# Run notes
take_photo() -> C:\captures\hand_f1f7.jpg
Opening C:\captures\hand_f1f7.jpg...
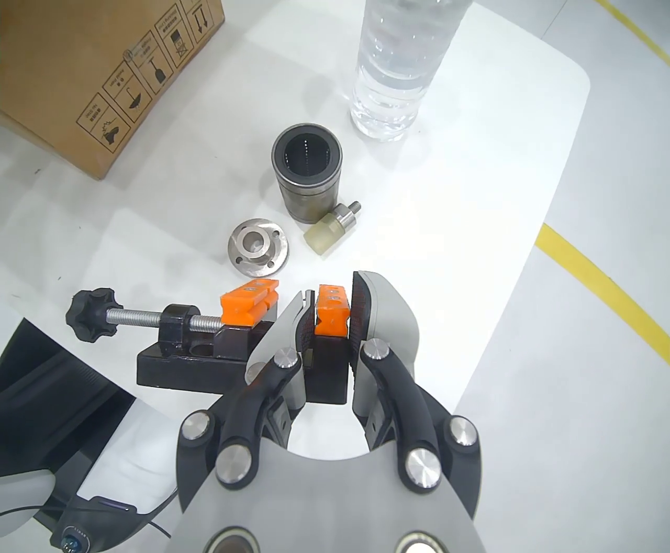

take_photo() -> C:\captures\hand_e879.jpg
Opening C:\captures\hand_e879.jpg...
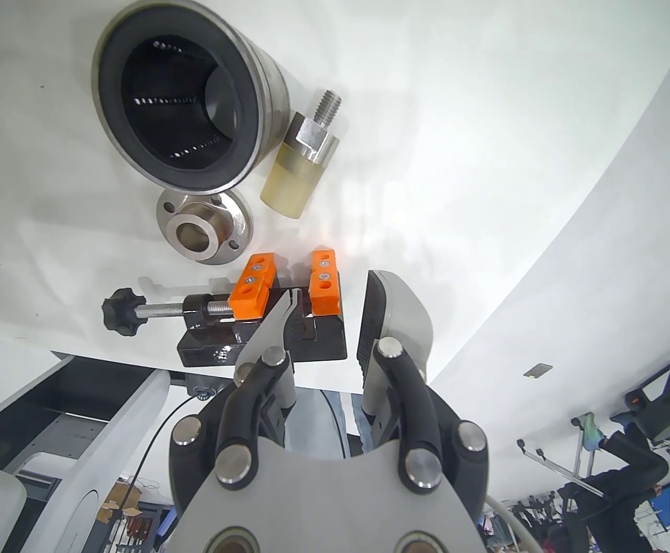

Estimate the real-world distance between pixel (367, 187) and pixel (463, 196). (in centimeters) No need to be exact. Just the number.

6

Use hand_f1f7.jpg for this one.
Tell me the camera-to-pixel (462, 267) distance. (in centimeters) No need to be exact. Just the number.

26

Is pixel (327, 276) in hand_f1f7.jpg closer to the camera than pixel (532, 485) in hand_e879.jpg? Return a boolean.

True

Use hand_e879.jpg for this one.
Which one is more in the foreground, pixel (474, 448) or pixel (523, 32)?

pixel (474, 448)

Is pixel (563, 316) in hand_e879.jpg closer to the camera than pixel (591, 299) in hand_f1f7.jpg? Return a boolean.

False

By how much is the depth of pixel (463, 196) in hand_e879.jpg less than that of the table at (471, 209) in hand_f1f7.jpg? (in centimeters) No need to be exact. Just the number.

10

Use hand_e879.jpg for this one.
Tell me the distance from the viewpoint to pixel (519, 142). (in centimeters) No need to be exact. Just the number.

14

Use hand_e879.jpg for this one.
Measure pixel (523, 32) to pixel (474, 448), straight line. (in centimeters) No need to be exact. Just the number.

18

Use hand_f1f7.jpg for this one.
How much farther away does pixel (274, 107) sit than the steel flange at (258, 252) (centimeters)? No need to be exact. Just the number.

4

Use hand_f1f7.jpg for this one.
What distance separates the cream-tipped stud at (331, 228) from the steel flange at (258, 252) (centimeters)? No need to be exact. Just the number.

7

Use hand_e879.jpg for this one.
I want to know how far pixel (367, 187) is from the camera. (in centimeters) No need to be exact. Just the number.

15

